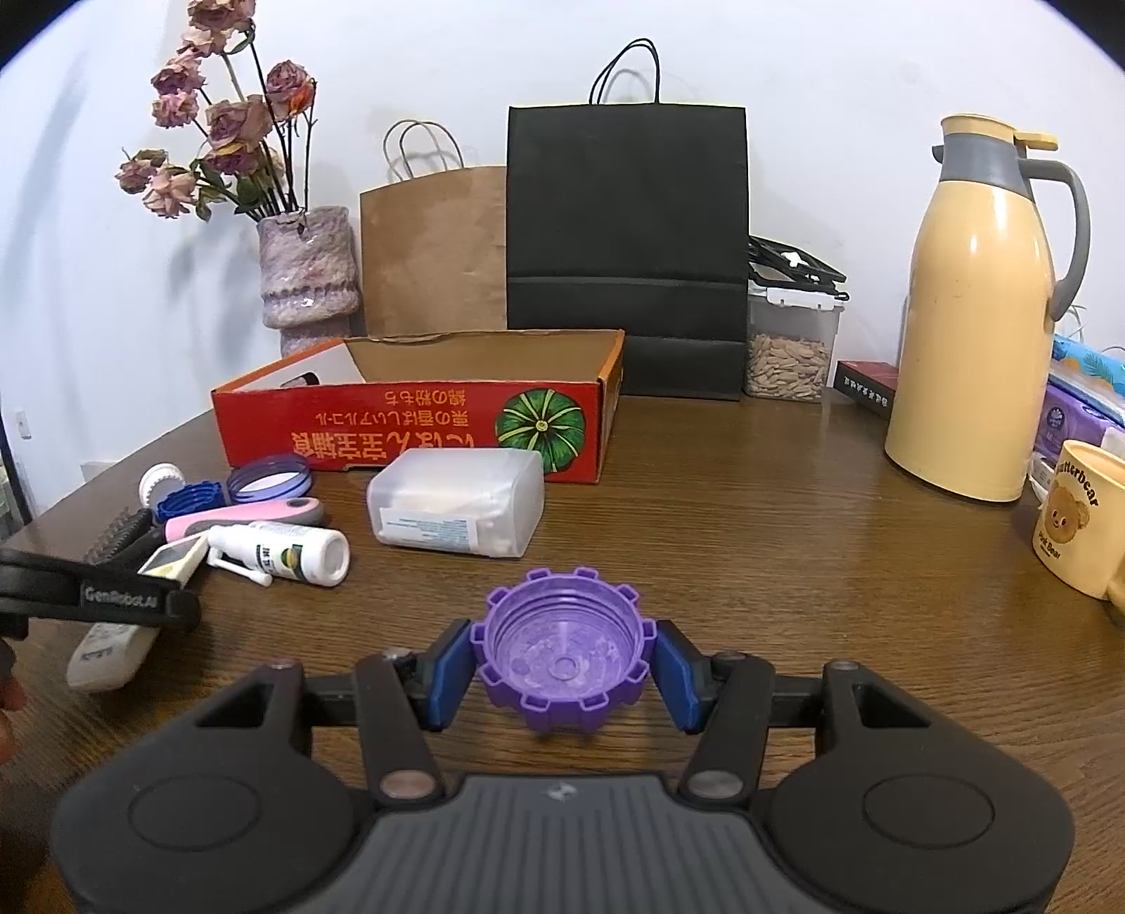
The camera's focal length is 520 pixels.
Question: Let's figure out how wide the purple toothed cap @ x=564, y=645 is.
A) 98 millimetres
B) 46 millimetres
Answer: B

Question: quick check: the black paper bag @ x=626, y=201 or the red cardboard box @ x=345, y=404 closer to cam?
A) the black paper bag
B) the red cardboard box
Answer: B

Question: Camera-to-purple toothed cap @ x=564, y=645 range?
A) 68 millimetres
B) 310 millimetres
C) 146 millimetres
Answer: C

